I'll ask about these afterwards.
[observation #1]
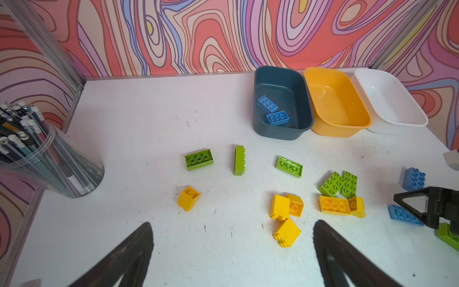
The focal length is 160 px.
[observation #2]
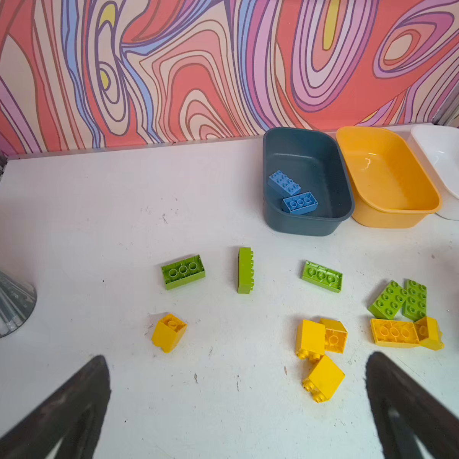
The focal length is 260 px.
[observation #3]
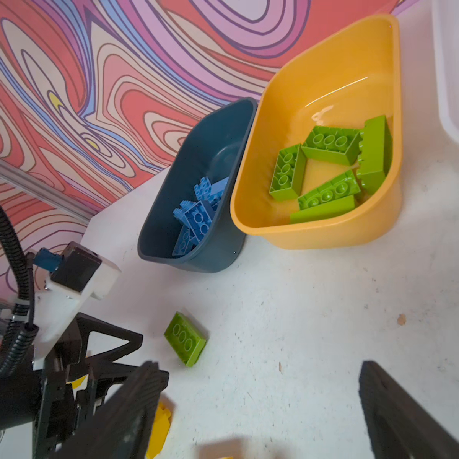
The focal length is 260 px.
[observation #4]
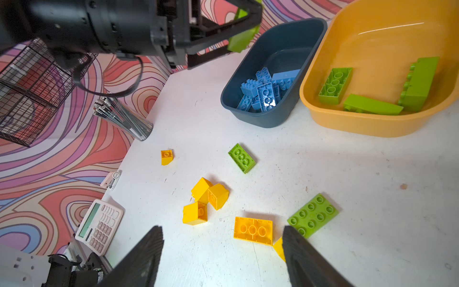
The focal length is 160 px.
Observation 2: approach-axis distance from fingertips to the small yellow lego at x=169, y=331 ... 19 centimetres.
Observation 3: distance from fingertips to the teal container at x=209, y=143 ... 42 centimetres.
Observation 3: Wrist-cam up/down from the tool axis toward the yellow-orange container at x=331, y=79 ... Up.
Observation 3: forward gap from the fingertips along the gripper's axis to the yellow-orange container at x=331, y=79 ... 32 centimetres.
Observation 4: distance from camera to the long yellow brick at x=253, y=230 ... 26 centimetres.
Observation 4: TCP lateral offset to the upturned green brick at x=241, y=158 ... Right by 5 centimetres.
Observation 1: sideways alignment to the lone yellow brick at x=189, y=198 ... Left by 8 centimetres.
